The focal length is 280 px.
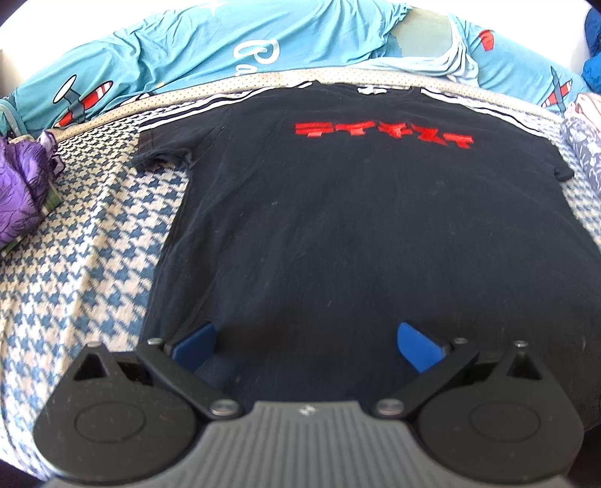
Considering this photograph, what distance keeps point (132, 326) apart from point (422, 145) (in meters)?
0.317

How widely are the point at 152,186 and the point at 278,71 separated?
0.974 ft

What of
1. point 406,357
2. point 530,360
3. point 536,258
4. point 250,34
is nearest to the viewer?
point 530,360

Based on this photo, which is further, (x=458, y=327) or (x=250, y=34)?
(x=250, y=34)

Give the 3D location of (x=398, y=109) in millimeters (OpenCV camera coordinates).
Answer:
(120, -196, 316)

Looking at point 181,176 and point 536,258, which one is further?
point 181,176

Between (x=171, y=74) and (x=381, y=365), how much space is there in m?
0.515

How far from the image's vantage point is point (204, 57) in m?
0.358

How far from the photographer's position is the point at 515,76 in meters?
0.406

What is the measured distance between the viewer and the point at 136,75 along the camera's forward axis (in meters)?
0.338

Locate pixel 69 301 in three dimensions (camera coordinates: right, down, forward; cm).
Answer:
(-18.2, 3.2, 15.5)

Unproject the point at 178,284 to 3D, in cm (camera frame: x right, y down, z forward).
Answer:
(-8.3, 1.6, 16.7)

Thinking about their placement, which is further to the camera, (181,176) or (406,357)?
(181,176)

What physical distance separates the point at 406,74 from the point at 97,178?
1.658 ft

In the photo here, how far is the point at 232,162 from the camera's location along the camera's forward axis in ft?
0.811

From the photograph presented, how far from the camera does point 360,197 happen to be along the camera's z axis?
0.721 feet

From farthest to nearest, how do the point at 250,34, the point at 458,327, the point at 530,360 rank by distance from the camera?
the point at 250,34, the point at 458,327, the point at 530,360

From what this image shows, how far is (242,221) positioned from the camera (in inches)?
8.07

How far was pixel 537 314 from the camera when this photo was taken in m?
0.151

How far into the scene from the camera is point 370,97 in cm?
33.2

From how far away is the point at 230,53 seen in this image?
363 millimetres

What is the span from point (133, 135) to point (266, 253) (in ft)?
0.975

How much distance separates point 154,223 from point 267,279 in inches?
4.64
